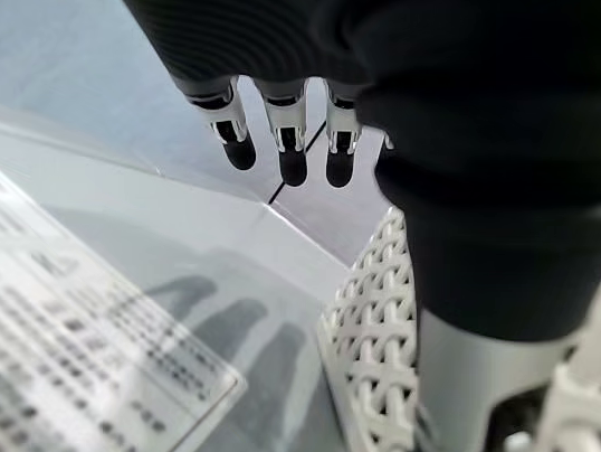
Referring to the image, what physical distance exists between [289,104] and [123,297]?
0.093 m

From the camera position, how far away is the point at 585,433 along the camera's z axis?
2.43 inches

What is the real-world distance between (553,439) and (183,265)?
0.453 ft

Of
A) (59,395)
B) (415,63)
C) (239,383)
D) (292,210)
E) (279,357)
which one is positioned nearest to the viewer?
(415,63)

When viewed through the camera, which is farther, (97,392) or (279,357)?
(279,357)

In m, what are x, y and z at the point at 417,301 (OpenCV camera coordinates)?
(0.021, 0.014, 0.062)

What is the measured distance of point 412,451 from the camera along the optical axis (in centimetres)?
9.5

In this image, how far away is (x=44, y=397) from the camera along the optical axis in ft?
0.233

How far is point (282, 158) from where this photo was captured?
183 millimetres

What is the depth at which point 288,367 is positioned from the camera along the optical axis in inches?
5.06

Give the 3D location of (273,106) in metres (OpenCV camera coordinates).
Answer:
(-0.011, -0.049, 0.145)

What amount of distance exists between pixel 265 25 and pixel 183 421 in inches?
3.59

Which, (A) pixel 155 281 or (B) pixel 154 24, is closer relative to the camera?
(B) pixel 154 24

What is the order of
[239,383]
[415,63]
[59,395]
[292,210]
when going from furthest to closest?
1. [292,210]
2. [239,383]
3. [59,395]
4. [415,63]

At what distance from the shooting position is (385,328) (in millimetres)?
127

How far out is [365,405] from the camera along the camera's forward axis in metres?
0.111

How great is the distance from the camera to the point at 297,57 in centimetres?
8.0

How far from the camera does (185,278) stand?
0.472ft

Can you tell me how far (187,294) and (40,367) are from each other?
0.182 feet

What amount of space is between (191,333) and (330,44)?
90 millimetres

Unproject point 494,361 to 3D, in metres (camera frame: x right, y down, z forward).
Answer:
(0.032, 0.022, 0.055)

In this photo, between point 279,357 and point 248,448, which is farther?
point 279,357

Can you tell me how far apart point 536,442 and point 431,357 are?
0.100 feet
